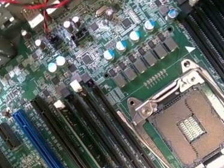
**The square steel-framed socket @ column 192, row 125 is how far from the camera (m)?**
0.205 metres.

**I want to know how far the spot at pixel column 95, row 158 is from the camera. In m, please.**
0.197 metres.

**Range to the spot at pixel column 179, row 47 (m)?**
0.209 metres.

